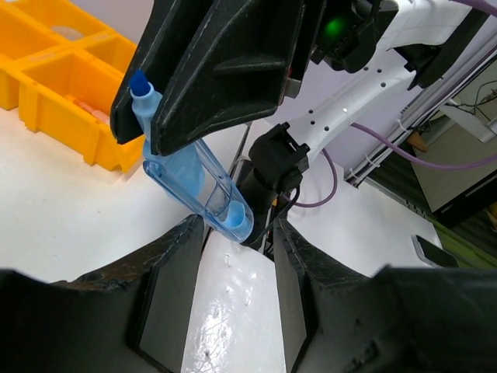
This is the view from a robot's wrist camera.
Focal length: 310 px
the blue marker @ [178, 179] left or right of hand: left
